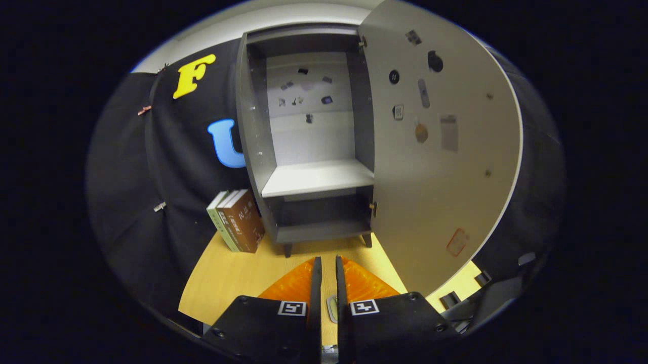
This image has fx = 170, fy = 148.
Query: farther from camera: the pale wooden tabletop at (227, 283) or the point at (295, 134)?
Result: the point at (295, 134)
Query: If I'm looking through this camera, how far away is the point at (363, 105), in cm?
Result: 48.4 cm
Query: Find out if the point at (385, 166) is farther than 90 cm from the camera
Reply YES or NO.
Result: NO
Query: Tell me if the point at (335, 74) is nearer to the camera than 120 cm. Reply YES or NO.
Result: YES
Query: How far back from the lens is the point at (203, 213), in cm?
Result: 77.9 cm
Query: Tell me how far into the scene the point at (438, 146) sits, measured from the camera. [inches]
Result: 8.0 in
